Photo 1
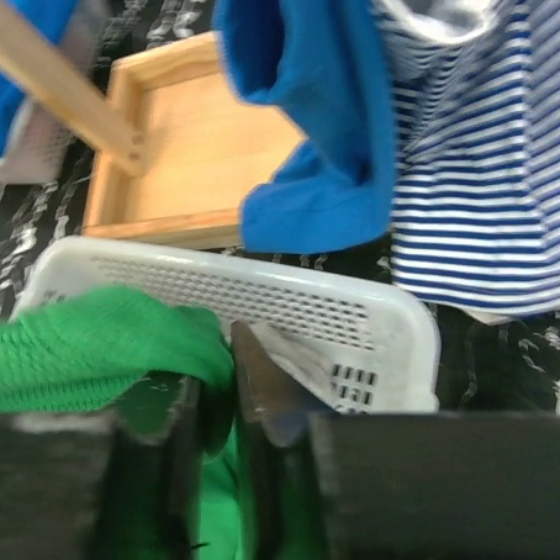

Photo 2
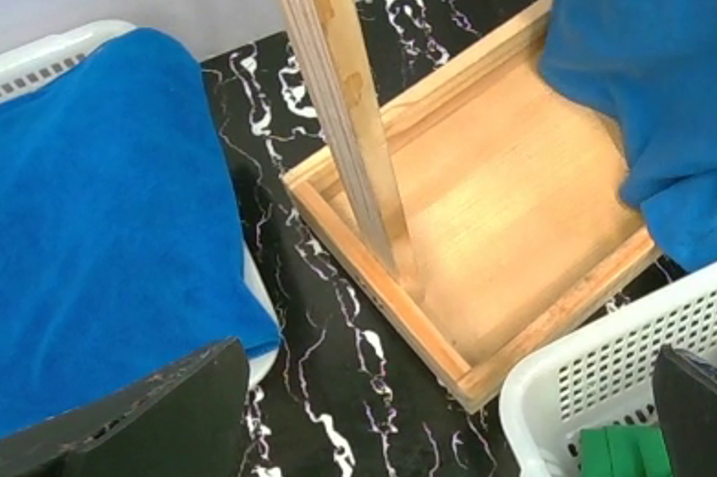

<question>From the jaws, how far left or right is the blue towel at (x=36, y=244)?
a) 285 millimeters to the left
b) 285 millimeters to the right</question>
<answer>a</answer>
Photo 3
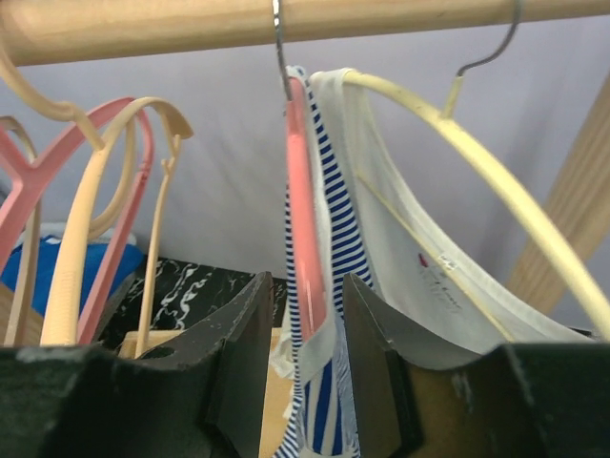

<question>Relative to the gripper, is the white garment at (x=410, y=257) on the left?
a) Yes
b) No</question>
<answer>b</answer>
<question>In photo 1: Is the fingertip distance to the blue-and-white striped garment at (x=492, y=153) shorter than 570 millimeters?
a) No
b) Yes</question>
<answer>b</answer>
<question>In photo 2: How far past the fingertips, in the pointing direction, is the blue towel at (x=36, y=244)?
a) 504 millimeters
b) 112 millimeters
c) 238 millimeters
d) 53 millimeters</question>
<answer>c</answer>
